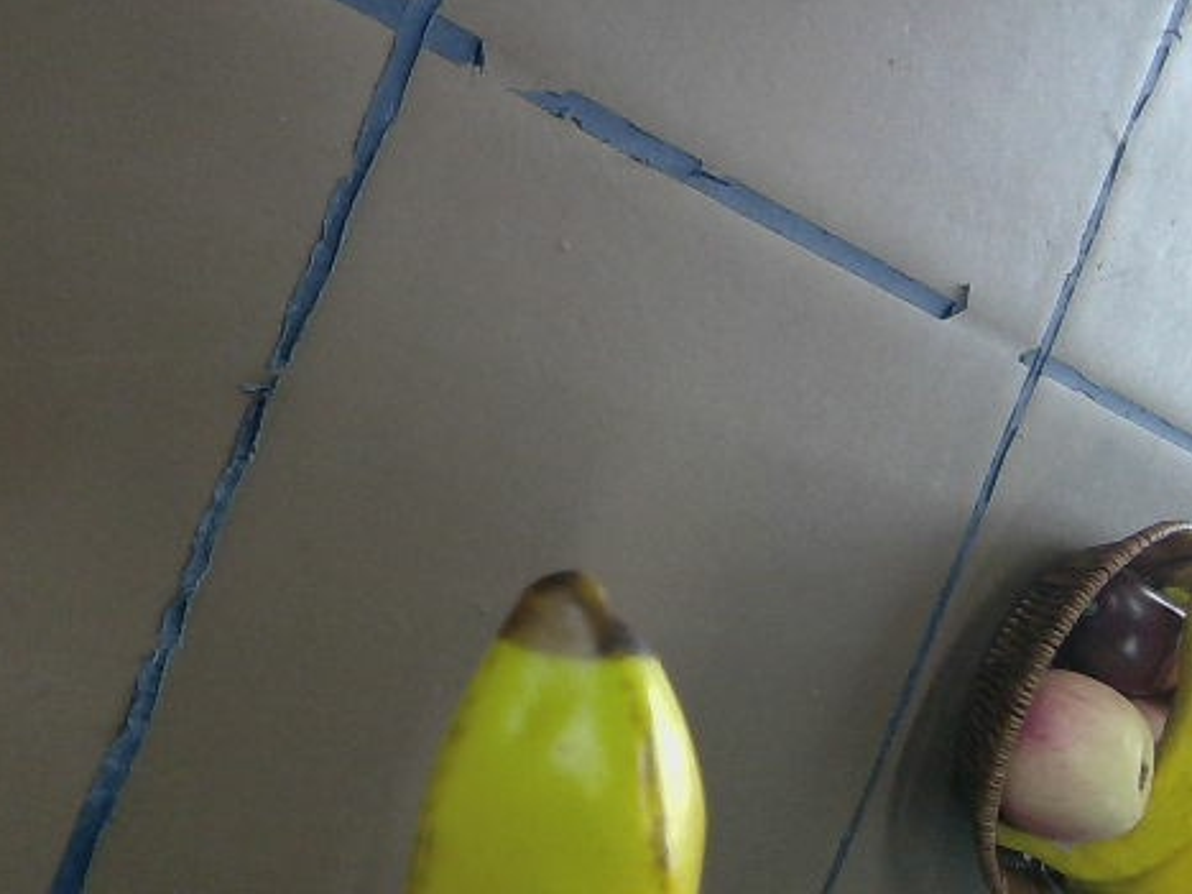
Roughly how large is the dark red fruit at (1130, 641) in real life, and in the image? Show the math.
Physical span ≈ 5.2 cm
Edge pixels: (1109, 684), (1155, 592)
Apparent span = √((1155 - 1109)² + (684 - 592)²) = 103 px
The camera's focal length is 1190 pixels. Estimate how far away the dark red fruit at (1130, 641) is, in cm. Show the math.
Depth = focal length × physical span / apparent span = 1190 × 5.2 / 103 = 60.1 cm
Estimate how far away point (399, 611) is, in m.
0.38
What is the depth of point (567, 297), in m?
0.39
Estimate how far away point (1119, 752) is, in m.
0.57
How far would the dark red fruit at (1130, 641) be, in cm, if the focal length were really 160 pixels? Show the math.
Depth = focal length × physical span / apparent span = 160 × 5.2 / 103 = 8.1 cm
